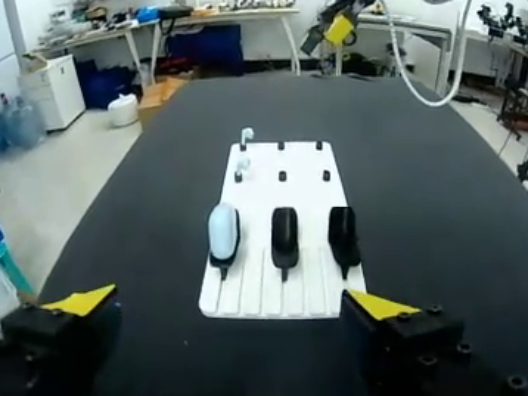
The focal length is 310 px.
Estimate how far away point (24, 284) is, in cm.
102.4
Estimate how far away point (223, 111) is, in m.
0.638
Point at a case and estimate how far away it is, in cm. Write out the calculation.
Location: (224, 234)
Endpoints: (224, 203), (224, 269)
Size in pixels = 269 - 203 = 66 px
Physical size ~ 6.3 cm
Depth = focal length * physical size / size in pixels = 310 * 6.3 / 66 = 29.6 cm
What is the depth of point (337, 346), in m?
0.231
